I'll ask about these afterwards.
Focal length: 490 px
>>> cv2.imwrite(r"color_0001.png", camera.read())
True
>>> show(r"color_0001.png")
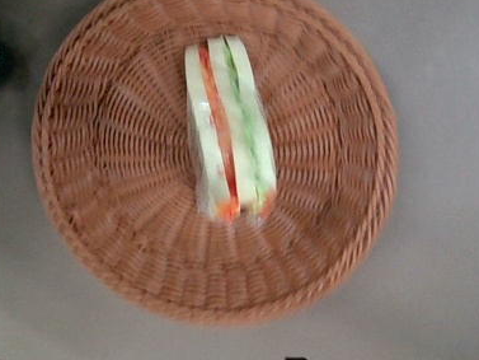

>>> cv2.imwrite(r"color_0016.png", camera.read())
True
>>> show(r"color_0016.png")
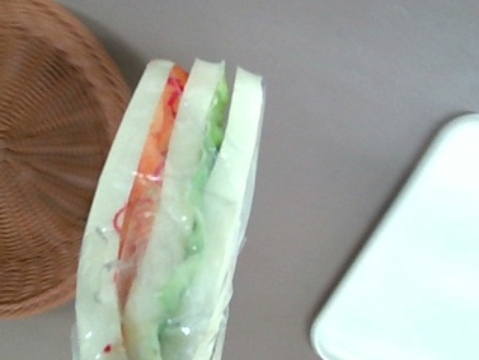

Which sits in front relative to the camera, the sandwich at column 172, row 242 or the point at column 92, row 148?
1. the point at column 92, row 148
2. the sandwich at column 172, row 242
2.
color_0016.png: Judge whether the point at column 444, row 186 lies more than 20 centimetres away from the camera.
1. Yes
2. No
1.
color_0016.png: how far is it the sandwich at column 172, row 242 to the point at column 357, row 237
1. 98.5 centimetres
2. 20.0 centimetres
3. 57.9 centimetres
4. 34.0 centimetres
4.
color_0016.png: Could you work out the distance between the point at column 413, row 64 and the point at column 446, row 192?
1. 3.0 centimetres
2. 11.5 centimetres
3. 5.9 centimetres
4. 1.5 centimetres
2.
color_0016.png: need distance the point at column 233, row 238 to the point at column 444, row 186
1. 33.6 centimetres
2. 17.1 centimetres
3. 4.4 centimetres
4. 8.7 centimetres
1.
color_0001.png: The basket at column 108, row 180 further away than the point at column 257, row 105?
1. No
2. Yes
2.
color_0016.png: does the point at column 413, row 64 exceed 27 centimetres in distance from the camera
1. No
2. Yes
2.
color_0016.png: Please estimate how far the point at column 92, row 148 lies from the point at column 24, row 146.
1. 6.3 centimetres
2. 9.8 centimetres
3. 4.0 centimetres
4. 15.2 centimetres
1.
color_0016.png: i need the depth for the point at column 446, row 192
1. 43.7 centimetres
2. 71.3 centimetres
1.
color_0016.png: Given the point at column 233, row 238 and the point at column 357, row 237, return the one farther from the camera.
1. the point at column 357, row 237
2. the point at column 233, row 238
1.
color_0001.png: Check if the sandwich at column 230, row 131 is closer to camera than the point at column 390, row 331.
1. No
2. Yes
2.
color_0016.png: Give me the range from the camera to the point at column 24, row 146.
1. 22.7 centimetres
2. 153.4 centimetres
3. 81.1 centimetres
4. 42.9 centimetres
4.
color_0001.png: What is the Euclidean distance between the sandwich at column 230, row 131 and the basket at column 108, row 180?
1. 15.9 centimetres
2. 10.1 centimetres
1.
